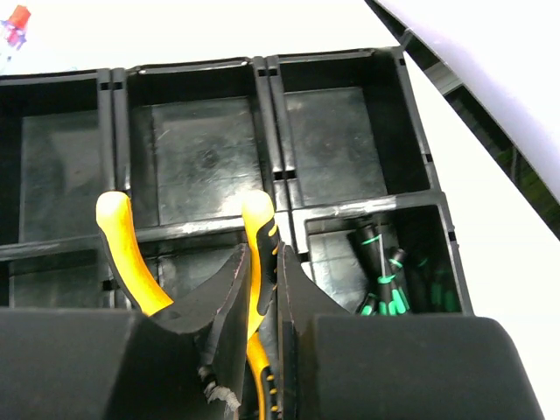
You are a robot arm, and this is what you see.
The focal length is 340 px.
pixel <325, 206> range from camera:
24.7cm
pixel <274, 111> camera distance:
27.2cm
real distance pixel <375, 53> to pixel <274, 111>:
13.2cm
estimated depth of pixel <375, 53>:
32.6cm
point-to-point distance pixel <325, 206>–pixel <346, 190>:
10.0cm
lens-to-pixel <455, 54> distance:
38.6cm
